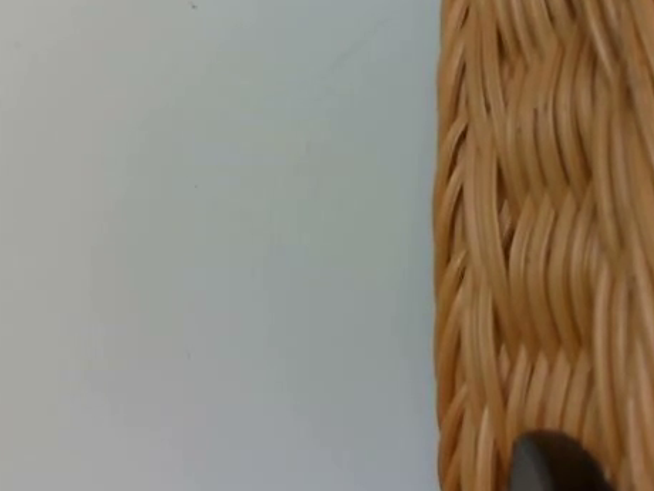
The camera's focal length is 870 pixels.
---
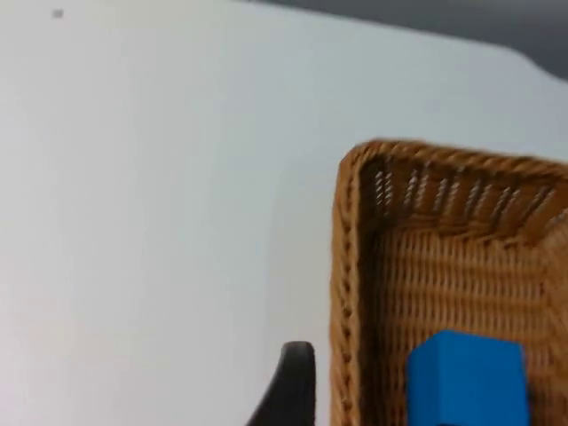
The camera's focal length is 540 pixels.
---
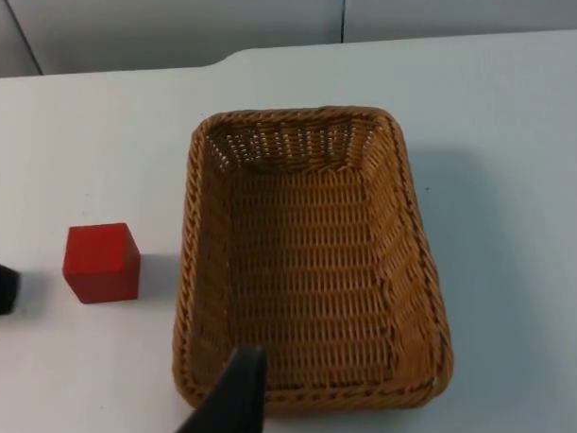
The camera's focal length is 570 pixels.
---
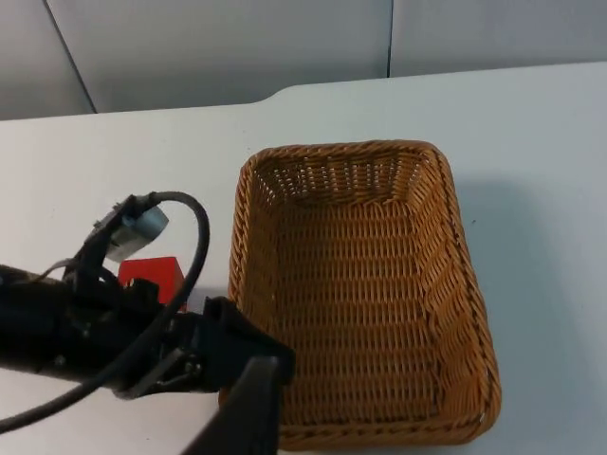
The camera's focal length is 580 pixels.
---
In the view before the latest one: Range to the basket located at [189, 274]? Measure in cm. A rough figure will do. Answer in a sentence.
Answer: The basket located at [189, 274] sits 46 centimetres from the camera.
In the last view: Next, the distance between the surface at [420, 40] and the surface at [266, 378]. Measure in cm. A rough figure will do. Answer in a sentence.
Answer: Taking depth into account, the surface at [420, 40] and the surface at [266, 378] are 70 centimetres apart.
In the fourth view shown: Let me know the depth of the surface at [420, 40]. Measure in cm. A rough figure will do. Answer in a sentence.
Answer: The scene depth at the surface at [420, 40] is 73 centimetres.
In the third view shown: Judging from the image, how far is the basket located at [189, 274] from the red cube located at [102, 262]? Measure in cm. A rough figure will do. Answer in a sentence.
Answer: Going straight from the basket located at [189, 274] to the red cube located at [102, 262] covers 8 centimetres.
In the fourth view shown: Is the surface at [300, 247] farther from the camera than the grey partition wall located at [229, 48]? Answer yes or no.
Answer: no
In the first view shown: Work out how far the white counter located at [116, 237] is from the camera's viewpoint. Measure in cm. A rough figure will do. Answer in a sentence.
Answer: The white counter located at [116, 237] appears at a camera distance of 29 centimetres.
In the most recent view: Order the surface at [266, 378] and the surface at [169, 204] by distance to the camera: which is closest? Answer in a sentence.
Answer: From the camera's viewpoint, the closer of the surface at [266, 378] and the surface at [169, 204] is the surface at [266, 378].
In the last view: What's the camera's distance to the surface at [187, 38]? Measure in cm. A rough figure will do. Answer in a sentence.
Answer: From the look of it, the surface at [187, 38] is 72 centimetres from the camera.
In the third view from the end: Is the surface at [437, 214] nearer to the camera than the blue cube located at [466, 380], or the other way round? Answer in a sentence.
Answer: Of the surface at [437, 214] and the blue cube located at [466, 380], the one nearer the lens is the blue cube located at [466, 380].
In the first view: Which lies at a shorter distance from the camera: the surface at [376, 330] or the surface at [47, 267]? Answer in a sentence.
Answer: From the camera's viewpoint, the closer of the surface at [376, 330] and the surface at [47, 267] is the surface at [47, 267].
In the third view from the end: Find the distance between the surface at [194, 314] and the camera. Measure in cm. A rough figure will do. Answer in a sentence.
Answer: Seen from the camera, the surface at [194, 314] lies at a depth of 38 centimetres.
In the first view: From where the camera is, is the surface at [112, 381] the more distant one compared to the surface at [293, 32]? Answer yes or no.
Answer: no
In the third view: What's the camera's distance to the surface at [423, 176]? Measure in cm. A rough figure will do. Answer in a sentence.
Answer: The estimated depth of the surface at [423, 176] from the camera is 59 centimetres.
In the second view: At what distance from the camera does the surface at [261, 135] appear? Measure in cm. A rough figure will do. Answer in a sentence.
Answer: Relative to the camera, the surface at [261, 135] sits at a depth of 48 centimetres.
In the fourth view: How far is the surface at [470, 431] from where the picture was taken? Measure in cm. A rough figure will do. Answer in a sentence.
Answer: The distance from the camera to the surface at [470, 431] comes out to 39 centimetres.
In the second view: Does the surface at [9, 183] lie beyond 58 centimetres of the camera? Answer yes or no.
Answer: no
